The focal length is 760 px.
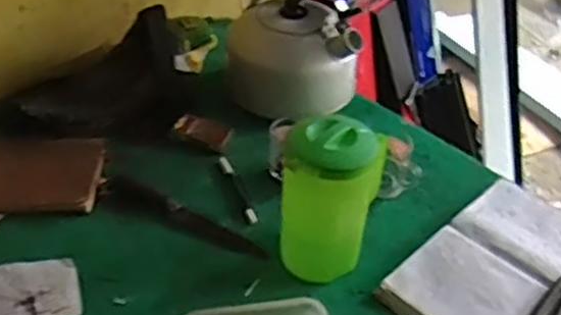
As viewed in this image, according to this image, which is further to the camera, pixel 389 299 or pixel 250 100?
pixel 250 100

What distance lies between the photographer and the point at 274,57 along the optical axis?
1195 millimetres

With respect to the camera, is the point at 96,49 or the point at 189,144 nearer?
the point at 189,144

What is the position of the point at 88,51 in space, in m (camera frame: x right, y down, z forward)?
(-0.330, -0.182, 1.301)

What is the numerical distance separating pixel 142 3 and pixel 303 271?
0.635m

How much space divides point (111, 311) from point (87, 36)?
550 mm

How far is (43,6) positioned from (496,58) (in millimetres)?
823

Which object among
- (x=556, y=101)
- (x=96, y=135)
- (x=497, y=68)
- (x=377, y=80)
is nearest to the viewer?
(x=96, y=135)

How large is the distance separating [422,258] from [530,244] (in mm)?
157

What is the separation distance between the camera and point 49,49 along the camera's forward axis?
49.35 inches

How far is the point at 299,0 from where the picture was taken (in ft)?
4.069

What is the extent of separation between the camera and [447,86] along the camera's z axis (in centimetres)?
172.3

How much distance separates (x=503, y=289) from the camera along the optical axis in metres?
0.972

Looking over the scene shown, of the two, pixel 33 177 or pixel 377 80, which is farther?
pixel 377 80

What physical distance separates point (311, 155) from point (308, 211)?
0.074 m

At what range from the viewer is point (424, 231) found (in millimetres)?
1062

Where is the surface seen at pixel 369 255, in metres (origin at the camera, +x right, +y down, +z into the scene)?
(0.118, 0.129, 1.010)

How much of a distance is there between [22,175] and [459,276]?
61.1cm

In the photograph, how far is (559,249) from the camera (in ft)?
3.388

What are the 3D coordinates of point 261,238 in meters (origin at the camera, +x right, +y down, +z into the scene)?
(-0.026, 0.109, 1.038)

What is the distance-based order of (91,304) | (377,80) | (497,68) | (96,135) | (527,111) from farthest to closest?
1. (527,111)
2. (377,80)
3. (497,68)
4. (96,135)
5. (91,304)

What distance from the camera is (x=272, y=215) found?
1055 millimetres

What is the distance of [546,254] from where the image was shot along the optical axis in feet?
3.342
